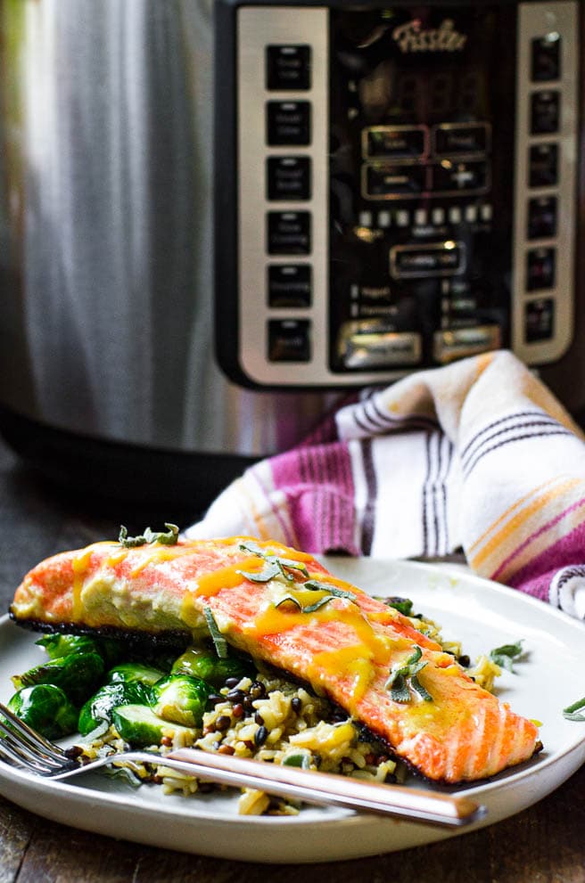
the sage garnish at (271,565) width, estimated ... 1.0 centimeters
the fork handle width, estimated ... 0.8 centimeters
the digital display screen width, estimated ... 6.6 centimeters
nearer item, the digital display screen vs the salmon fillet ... The salmon fillet
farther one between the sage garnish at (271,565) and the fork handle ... The sage garnish
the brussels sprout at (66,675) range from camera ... 64.3 centimeters
